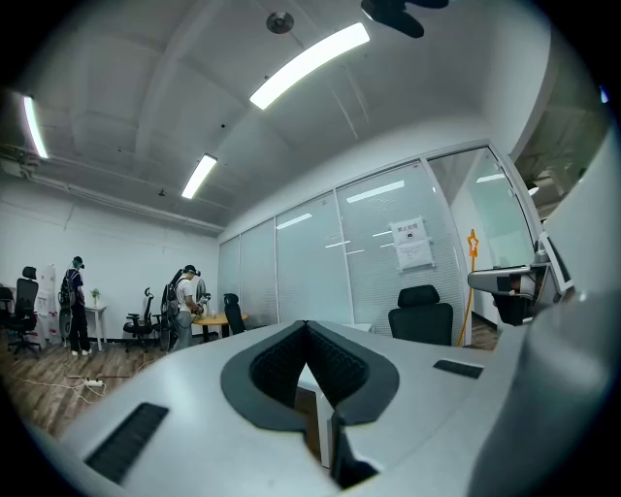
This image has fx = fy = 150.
| viewer distance to point <386, 245> | 1.41 m. |
| point <387, 251> depth value | 1.39 m. |
| point <242, 289> to point <245, 280> straight line | 0.24 m. |
